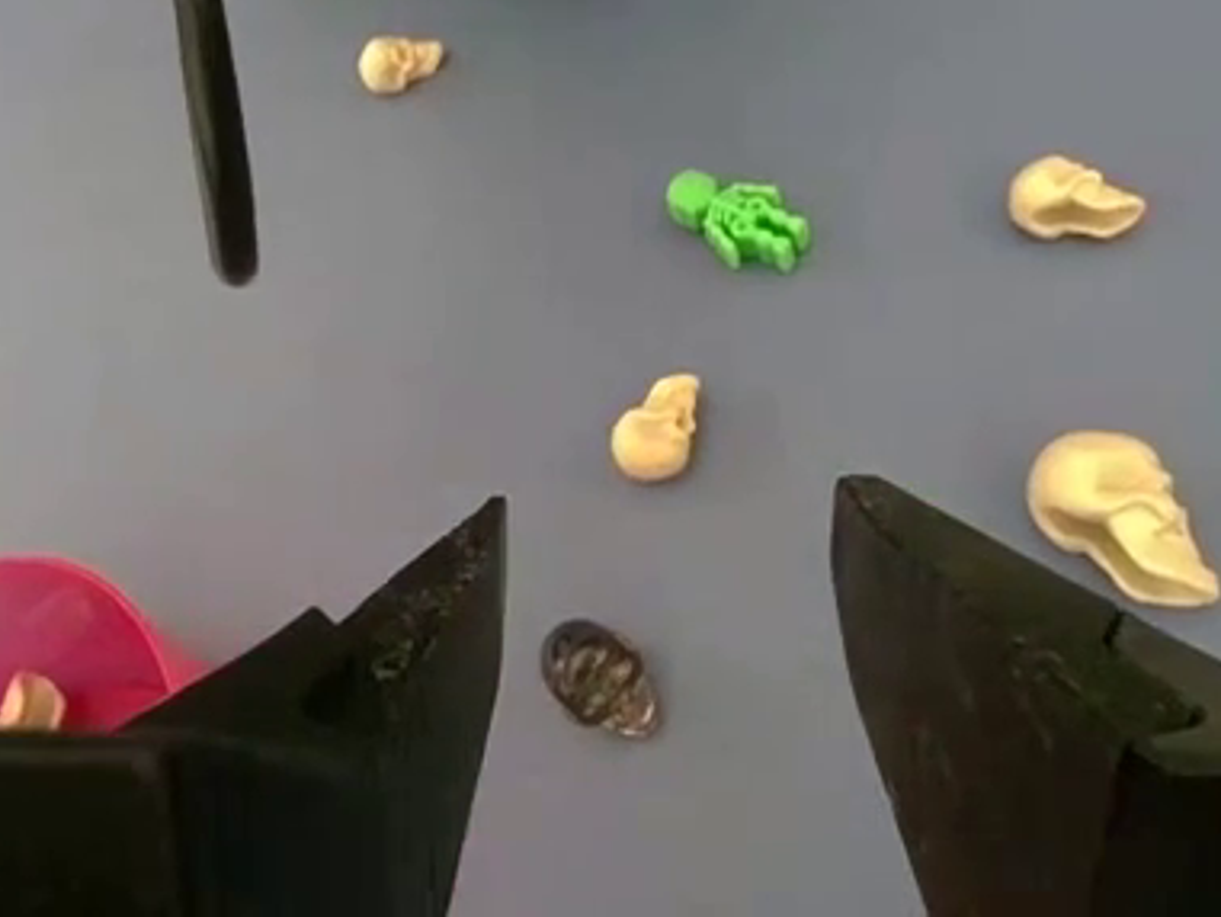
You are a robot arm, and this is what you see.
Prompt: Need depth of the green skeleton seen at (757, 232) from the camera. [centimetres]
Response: That's 23.1 cm.

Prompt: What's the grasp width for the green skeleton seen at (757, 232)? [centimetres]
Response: The green skeleton seen at (757, 232): about 1.9 cm.

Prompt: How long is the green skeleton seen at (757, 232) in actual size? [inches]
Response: It comes to about 1.3 in.

